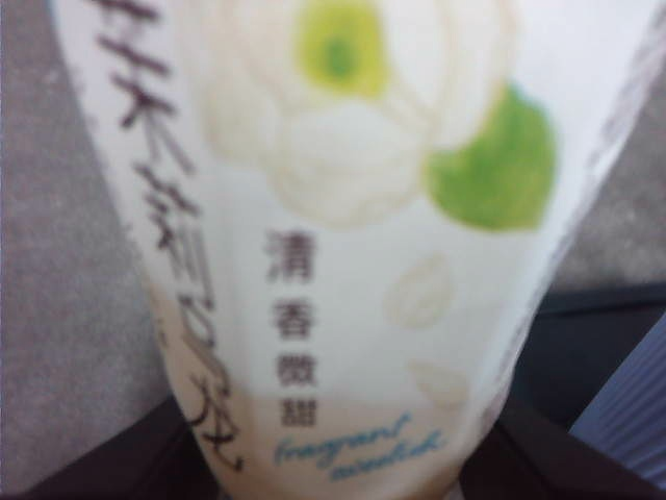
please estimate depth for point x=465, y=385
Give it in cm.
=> Around 6.6 cm.
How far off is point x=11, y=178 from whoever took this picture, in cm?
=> Around 25.7 cm.
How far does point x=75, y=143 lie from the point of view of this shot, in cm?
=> Around 28.2 cm.
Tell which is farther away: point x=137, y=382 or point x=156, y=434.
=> Point x=137, y=382.
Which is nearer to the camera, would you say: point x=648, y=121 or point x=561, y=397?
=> Point x=561, y=397.
